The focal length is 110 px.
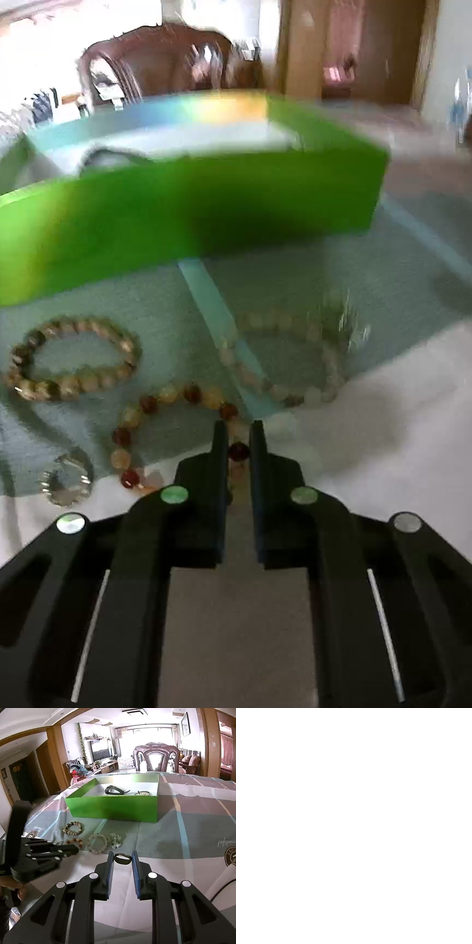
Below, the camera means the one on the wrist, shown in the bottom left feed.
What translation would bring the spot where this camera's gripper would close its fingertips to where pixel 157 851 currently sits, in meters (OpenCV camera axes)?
(0.069, 0.013, 0.075)

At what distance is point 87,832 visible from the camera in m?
0.28

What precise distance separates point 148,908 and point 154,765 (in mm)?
1074

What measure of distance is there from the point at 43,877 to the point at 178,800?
45.1cm

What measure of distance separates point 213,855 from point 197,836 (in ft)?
0.20

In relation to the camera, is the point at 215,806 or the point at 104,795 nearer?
the point at 215,806

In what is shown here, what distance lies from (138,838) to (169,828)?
0.08m

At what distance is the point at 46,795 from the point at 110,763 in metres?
3.01

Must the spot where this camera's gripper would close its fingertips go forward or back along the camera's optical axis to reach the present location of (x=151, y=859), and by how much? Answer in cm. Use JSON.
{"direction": "forward", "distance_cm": 6.4}

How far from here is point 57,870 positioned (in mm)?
203

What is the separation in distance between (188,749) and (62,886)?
14.510 ft

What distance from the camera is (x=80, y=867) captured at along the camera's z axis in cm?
20.5

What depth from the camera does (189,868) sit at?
0.517 ft

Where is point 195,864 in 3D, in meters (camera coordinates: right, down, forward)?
(0.141, 0.071, 0.158)

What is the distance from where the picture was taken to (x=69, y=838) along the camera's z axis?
28.0 centimetres

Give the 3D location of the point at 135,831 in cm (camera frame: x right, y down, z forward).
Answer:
(4.2, 1.2, 25.9)

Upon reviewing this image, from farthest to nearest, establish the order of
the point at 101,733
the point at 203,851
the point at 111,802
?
the point at 101,733
the point at 111,802
the point at 203,851

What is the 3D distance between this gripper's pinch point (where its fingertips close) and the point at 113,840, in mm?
117

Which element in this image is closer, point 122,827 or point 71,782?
point 122,827

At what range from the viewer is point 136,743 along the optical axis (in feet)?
14.58

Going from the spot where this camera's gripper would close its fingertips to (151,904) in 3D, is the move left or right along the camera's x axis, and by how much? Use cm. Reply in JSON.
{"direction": "right", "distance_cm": 4.0}

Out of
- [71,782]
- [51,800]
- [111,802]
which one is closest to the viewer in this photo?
[111,802]

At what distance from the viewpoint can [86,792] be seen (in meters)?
0.42

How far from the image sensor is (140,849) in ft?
0.71

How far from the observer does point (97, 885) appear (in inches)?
2.76

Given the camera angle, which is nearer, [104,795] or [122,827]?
[122,827]

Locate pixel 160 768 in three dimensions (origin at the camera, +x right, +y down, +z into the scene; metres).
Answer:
(0.387, -0.538, 0.883)
